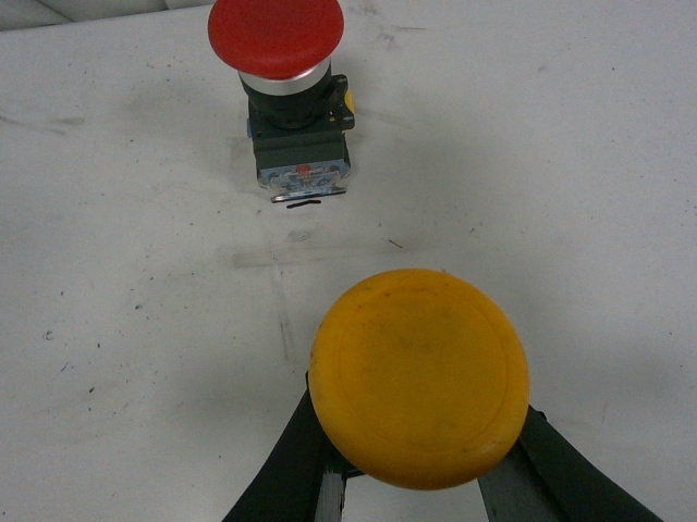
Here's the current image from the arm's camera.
How far does the camera sit from the red-capped button? (Unit: cm) Just the number.
12
the surface at [390, 36] further than 50 cm from cam
no
How much distance separates the camera from the surface at [422, 357]? (Unit: cm) Just the number.
7
What is the depth value of the yellow button? (Unit: cm) Just the number.
7
